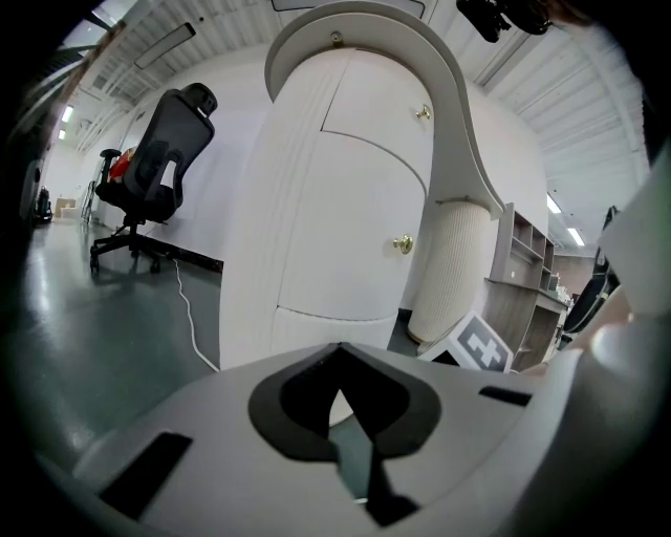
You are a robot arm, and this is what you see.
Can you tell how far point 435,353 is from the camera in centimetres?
10.3 cm
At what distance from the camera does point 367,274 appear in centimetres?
19.0 cm
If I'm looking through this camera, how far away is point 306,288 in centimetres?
17.9 cm
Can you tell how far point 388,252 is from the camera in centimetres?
19.5 cm
